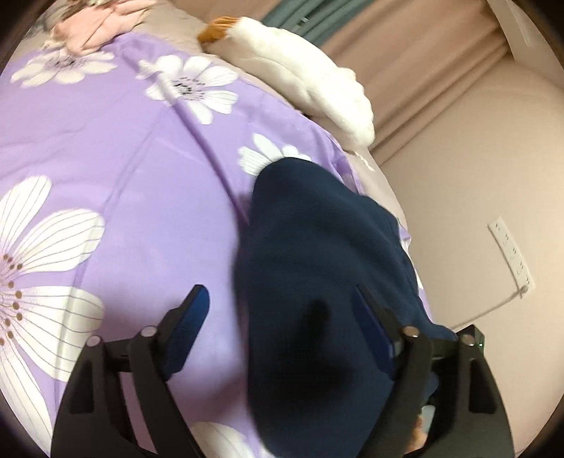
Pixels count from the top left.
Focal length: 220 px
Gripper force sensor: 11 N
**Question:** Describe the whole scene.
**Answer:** A dark navy piece of fabric hangs over the edge of a bed covered in a purple sheet with white flowers. Black gripper parts show along the bottom, and a white bundle lies further back near some curtains. A pale wall with a power outlet is on the right.

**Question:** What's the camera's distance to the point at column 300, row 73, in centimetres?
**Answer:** That's 41.2 centimeters.

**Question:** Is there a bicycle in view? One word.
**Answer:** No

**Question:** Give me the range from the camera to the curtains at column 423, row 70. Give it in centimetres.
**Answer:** Estimated at 85.9 centimeters.

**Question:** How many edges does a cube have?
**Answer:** A cube has twelve edges.

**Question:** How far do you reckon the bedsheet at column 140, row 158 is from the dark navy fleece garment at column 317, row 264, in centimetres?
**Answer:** Around 21.2 centimeters, point to point.

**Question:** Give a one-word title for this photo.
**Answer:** Bedroom

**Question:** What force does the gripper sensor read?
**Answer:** The gripper force sensor reads 11 N.

